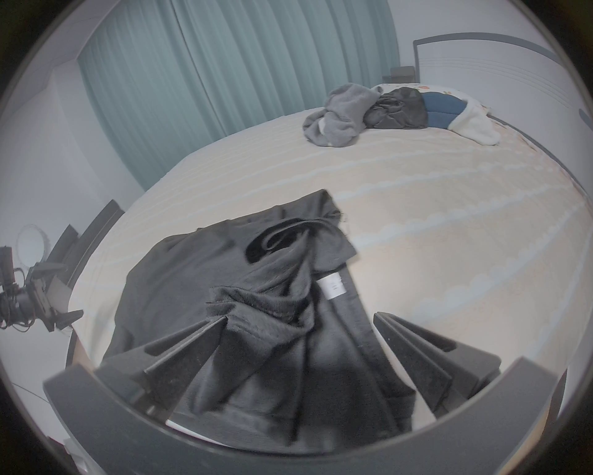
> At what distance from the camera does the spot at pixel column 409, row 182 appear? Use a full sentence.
In camera coordinates, the spot at pixel column 409, row 182 has a depth of 176 mm.
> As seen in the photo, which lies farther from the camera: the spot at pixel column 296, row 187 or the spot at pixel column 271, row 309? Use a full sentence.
Comparing how far the spot at pixel column 296, row 187 and the spot at pixel column 271, row 309 are from the camera, the farther is the spot at pixel column 296, row 187.
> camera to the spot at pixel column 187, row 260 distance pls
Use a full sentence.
The image puts the spot at pixel column 187, row 260 at a depth of 163 mm.
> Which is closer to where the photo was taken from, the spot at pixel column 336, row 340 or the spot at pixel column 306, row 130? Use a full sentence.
Measured from the camera, the closer of the spot at pixel column 336, row 340 and the spot at pixel column 306, row 130 is the spot at pixel column 336, row 340.
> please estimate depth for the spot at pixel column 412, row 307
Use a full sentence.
Seen from the camera, the spot at pixel column 412, row 307 lies at a depth of 92 mm.
